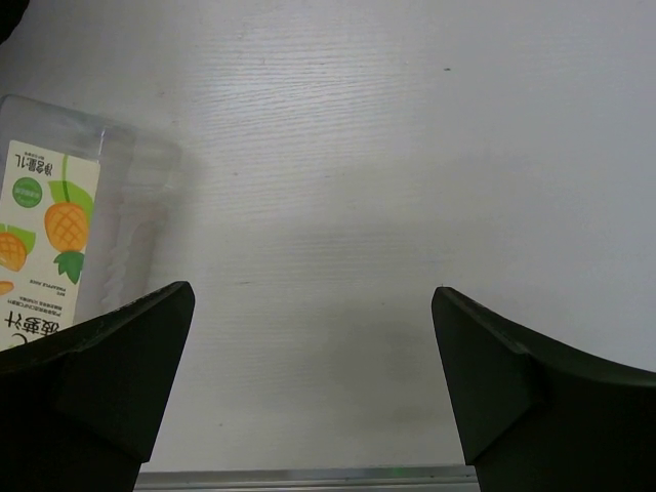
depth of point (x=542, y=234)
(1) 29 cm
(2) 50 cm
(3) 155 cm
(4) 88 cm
(1) 29 cm
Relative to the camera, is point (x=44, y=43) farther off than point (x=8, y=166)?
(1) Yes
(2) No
(1) Yes
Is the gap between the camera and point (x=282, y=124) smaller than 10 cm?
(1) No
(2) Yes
(1) No
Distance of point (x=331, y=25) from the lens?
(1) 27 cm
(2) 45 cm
(1) 27 cm
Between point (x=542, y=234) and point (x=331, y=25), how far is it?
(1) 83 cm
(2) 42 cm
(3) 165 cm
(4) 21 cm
(4) 21 cm
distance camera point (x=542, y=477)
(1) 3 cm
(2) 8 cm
(2) 8 cm
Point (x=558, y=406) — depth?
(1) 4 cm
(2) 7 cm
(2) 7 cm
